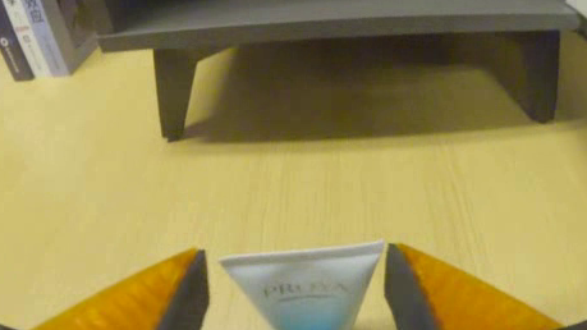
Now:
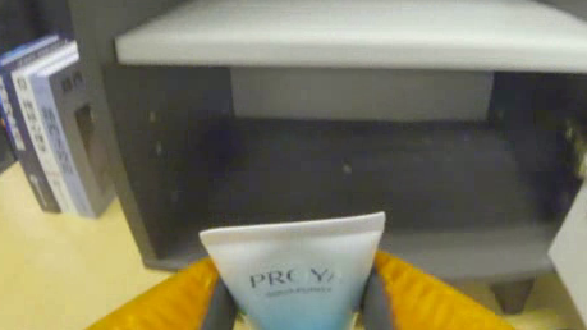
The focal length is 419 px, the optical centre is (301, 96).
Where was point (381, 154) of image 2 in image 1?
out of view
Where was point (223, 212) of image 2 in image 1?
out of view
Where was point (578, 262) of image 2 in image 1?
out of view
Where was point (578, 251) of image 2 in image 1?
out of view
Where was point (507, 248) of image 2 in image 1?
out of view
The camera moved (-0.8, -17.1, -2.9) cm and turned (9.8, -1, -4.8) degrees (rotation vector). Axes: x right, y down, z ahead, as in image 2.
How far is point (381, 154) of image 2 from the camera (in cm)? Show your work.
In image 1: out of view, so can't triangulate
Depth by eye ≈ 46.4 cm
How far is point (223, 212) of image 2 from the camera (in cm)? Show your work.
In image 1: out of view, so can't triangulate
Depth by eye ≈ 38.1 cm
